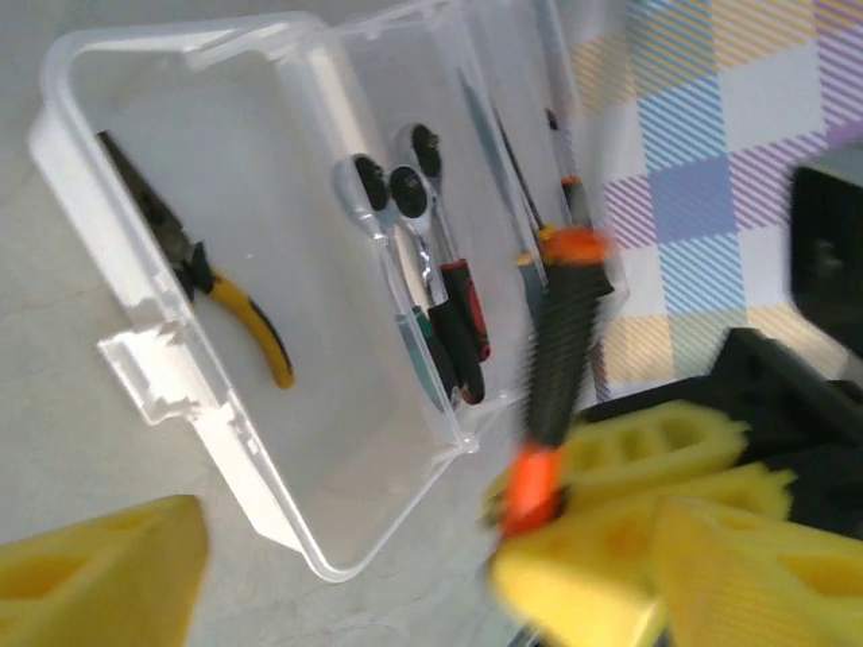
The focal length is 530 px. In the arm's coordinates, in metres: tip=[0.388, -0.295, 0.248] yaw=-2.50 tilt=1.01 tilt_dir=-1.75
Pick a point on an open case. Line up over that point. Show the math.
Open case: at (81, 177)
Spot straight below the gripper: (48, 457)
Error right in the image ~ -0.014 m (as if seen from straight overhead; perspective puts the point's pixel right of the landing spot)
Error up in the image ~ 0.112 m
Image right, in the arm's axes = (cos(yaw), sin(yaw)) = (cos(-2.50), sin(-2.50)) = (-0.801, -0.598)
Image up, in the arm's axes = (-sin(yaw), cos(yaw)) = (0.598, -0.801)
Move = error right * image right + error up * image up = -0.014 * (-0.801, -0.598) + 0.112 * (0.598, -0.801) = (0.078, -0.081) m
New position = tip + move = (0.388, -0.295) + (0.078, -0.081) = (0.466, -0.376) m
Length of the move = sqrt(0.078**2 + (-0.081)**2) = 0.112 m
Lined up before moving (within 0.02 m)? 0.112 >= 0.02, so no
